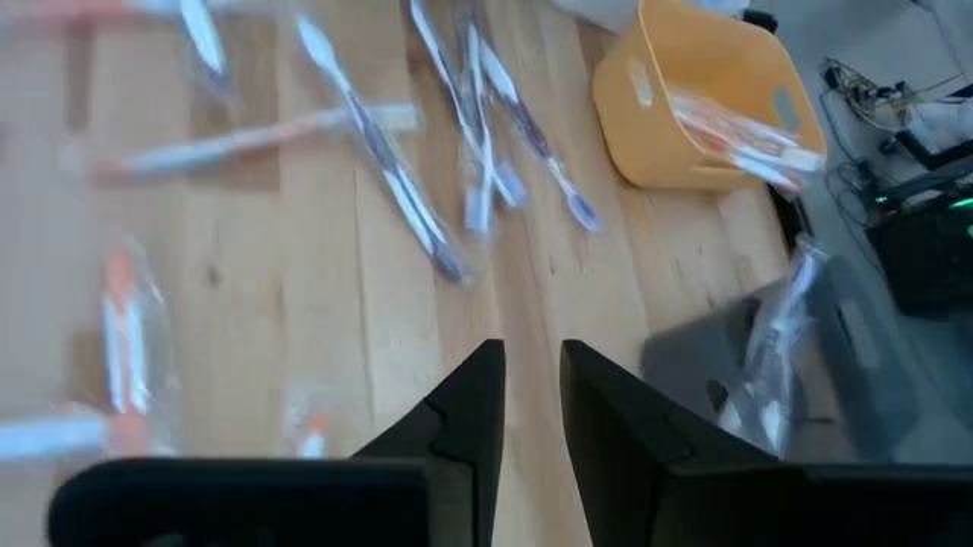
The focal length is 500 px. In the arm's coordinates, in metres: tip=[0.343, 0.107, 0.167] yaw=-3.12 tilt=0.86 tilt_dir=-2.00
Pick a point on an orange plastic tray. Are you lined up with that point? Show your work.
Orange plastic tray: at (646, 134)
Where the gripper would land, going straight down: (353, 426)
Error right in the picture ≈ 0.188 m
Error up in the picture ≈ 0.216 m
Picture right, in the arm's axes = (cos(yaw), sin(yaw)) = (cos(-3.12), sin(-3.12)) = (-1.000, -0.022)
Picture up, in the arm's axes = (-sin(yaw), cos(yaw)) = (0.022, -1.000)
Move = error right × picture right + error up × picture up = 0.188 × (-1.000, -0.022) + 0.216 × (0.022, -1.000) = (-0.183, -0.220) m
Target = tip + move = (0.343, 0.107) + (-0.183, -0.220) = (0.160, -0.113) m
Distance to move = √((-0.183)² + (-0.220)²) = 0.286 m
Lined up (within 0.02 m)? 0.286 ≥ 0.02, so no
